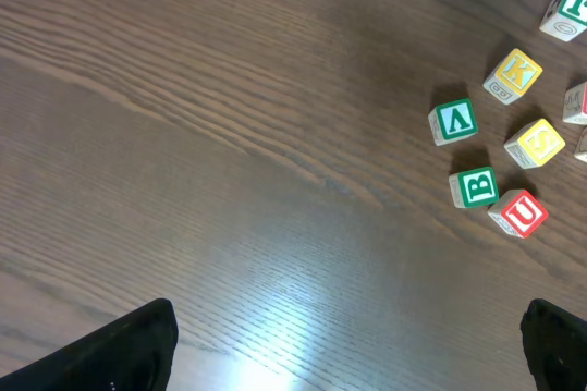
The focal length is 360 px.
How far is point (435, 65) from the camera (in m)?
0.328
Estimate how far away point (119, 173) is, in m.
0.336
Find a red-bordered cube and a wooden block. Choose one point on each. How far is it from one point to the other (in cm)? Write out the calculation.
Red-bordered cube: pixel (518, 212), depth ≈ 29.4 cm
Wooden block: pixel (511, 80), depth ≈ 29.6 cm
Offset across the image ≈ 11.2 cm
Depth offset = 29.6 - 29.4 = 0.2 cm
Straight-line distance = sqrt(offset across the image^2 + depth offset^2) = sqrt(11.2^2 + 0.2^2) = 11.2 cm
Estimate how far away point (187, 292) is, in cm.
33.3
